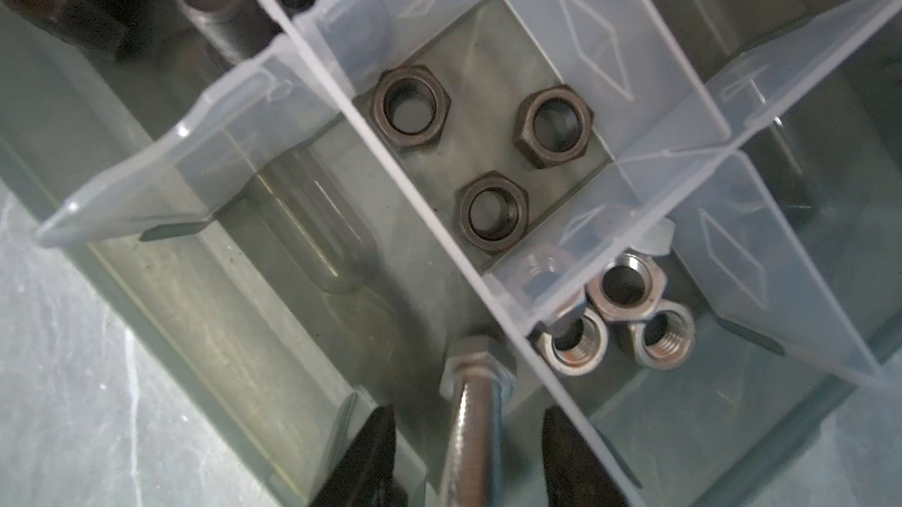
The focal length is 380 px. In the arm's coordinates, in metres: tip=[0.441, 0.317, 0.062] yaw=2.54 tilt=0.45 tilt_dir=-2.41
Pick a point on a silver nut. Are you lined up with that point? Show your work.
Silver nut: at (627, 288)
Spot straight below the gripper: (454, 372)
Gap right in the image ≈ 0.059 m
Gap up in the image ≈ 0.025 m
Image right, in the arm's axes = (cos(yaw), sin(yaw)) = (cos(2.54), sin(2.54)) = (-0.824, 0.566)
Image up, in the arm's axes = (-sin(yaw), cos(yaw)) = (-0.566, -0.824)
Move = gap right × image right + gap up × image up = 0.059 × (-0.824, 0.566) + 0.025 × (-0.566, -0.824) = (-0.063, 0.013) m
Target = tip + move = (0.441, 0.317) + (-0.063, 0.013) = (0.378, 0.330) m
Distance to move = √((-0.063)² + 0.013²) = 0.064 m
Lined up (within 0.02 m)? 0.064 ≥ 0.02, so no
